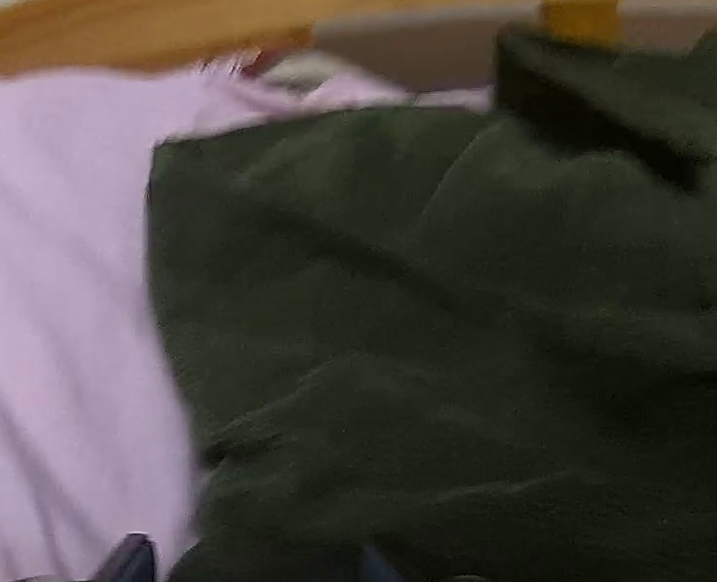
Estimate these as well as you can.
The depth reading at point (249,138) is 12.2 inches.
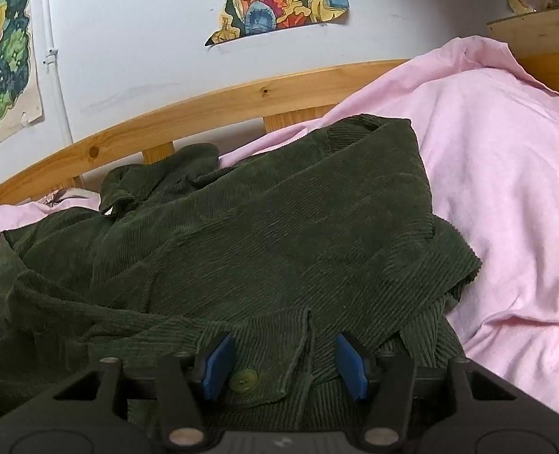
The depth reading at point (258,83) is 17.1 inches.
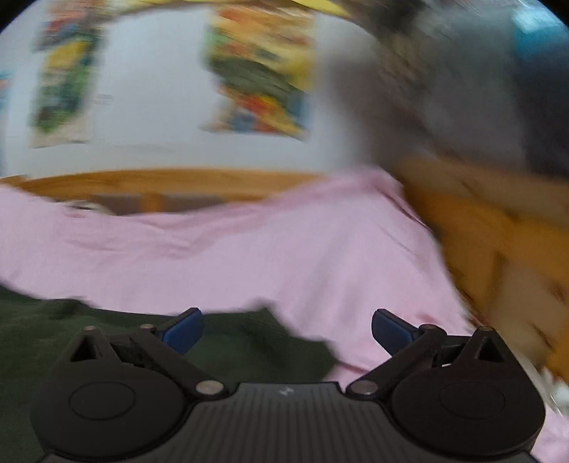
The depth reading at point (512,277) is 10.4 inches.
